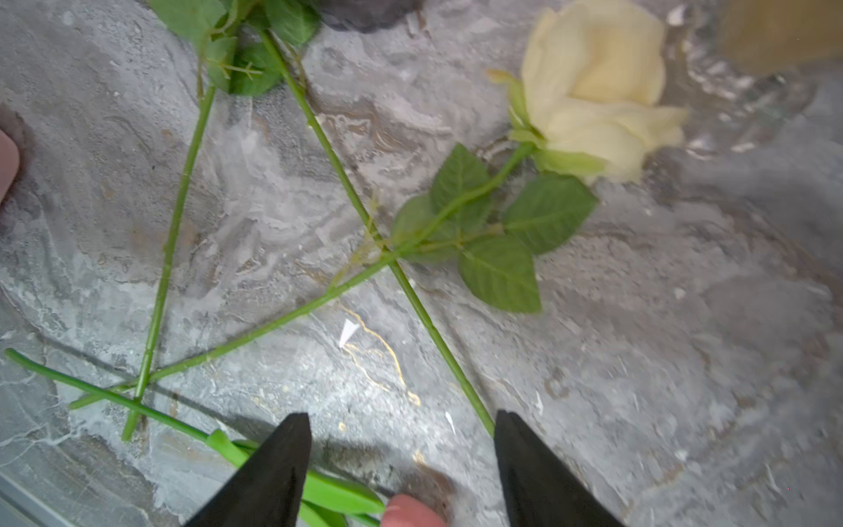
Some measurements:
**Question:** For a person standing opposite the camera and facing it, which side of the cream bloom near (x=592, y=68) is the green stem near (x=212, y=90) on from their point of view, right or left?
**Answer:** right

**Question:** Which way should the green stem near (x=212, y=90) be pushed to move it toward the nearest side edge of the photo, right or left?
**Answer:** left

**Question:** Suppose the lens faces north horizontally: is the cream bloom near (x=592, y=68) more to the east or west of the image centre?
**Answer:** east

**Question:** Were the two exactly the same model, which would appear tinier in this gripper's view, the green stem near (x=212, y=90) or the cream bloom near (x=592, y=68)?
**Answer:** the green stem

